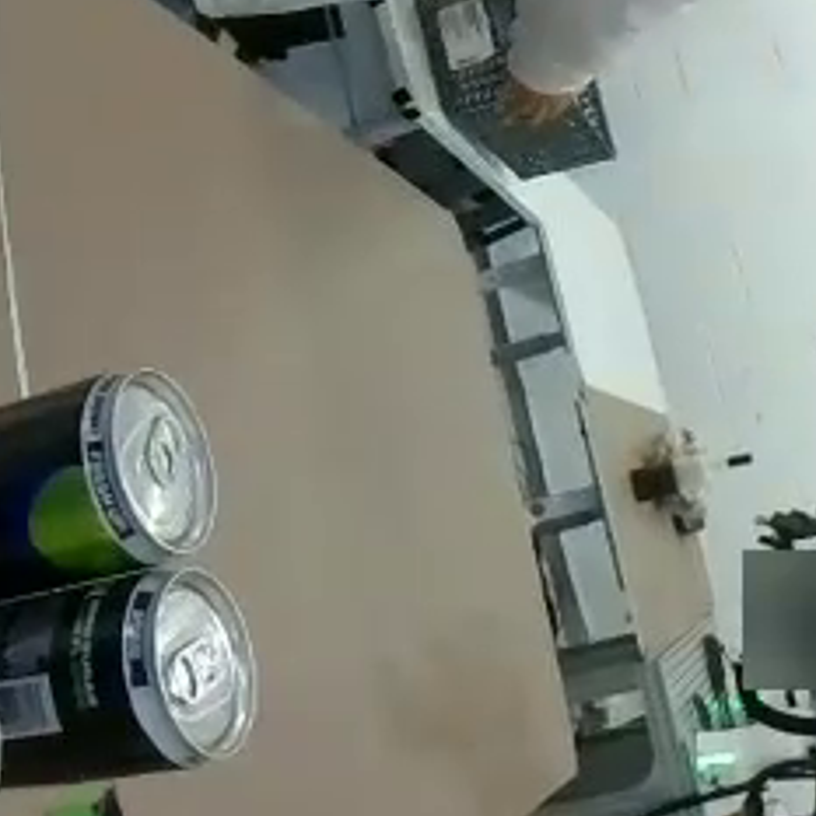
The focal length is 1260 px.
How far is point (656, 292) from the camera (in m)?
5.026
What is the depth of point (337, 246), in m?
0.962
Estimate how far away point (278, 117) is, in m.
0.913
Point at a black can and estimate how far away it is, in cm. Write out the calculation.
Position in the image: (120, 677)
Opposite edges: (93, 587), (132, 772)
Span in pixels = √((132 − 93)² + (772 − 587)²) = 189 px
Actual span ≈ 5.2 cm
Depth = focal length × actual span ÷ span in pixels = 1260 × 5.2 ÷ 189 = 34.7 cm
